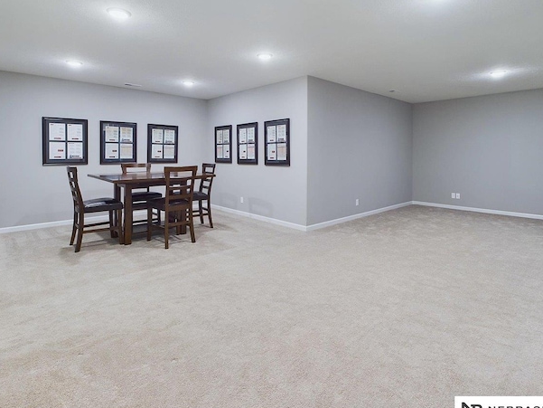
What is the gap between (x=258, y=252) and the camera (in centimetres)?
421

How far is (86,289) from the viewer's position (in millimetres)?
3039

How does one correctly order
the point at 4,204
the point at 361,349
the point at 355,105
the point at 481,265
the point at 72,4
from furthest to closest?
the point at 355,105 > the point at 4,204 > the point at 481,265 > the point at 72,4 > the point at 361,349

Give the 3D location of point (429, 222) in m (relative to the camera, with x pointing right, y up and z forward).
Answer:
(2.79, -0.32, 6.09)

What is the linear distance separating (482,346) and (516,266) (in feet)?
6.61

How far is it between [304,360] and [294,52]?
3480mm

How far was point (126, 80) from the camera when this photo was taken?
5.77 m

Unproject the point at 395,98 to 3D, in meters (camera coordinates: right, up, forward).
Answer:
(2.58, 2.20, 7.24)

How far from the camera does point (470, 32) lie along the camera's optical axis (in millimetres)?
3447

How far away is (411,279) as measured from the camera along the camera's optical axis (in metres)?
3.26

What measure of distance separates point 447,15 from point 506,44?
1278mm

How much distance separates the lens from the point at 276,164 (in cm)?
588

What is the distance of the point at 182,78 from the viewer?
5.55 metres

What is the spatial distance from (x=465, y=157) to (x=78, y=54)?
7.11m

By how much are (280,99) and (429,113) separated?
3.93 m

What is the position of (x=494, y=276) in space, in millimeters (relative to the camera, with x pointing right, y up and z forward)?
(2177, -706, 3351)

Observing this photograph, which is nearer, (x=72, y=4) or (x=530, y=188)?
(x=72, y=4)

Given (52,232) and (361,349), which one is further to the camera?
(52,232)

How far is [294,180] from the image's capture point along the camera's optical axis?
560 centimetres

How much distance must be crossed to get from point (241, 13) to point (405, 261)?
9.78 feet

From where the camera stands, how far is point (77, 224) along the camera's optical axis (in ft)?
14.6

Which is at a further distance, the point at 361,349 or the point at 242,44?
the point at 242,44

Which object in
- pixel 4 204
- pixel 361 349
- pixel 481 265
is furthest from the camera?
pixel 4 204
